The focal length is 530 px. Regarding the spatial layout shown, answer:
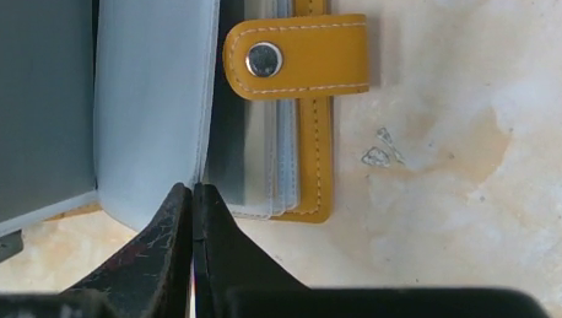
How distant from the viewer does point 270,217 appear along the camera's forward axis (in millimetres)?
170

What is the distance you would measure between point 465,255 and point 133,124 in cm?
10.2

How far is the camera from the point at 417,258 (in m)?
0.162

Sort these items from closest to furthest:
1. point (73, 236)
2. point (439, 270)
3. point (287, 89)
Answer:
point (287, 89)
point (439, 270)
point (73, 236)

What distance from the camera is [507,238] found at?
153mm

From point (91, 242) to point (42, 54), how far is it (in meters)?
0.084

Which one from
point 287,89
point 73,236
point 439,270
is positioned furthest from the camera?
point 73,236

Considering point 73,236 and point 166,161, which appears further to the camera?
point 73,236

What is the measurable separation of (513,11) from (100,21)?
4.69 inches

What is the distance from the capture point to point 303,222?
17.2 centimetres

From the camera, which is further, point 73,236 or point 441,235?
point 73,236

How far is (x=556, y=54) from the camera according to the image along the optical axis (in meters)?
0.143

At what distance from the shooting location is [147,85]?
0.151m

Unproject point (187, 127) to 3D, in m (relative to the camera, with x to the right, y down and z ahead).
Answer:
(-0.026, -0.009, 0.145)

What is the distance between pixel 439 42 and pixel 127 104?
92mm

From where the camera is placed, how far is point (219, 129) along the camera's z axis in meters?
0.156

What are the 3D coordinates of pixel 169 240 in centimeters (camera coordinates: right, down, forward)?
(-2.1, 1.5, 9.9)

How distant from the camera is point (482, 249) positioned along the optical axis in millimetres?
156

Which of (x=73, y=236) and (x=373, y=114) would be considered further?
(x=73, y=236)

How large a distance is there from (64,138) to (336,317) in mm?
144

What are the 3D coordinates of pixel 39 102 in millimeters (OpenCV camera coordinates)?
(-72, -17, 149)

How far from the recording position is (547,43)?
14.3 centimetres

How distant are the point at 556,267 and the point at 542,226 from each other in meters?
0.011
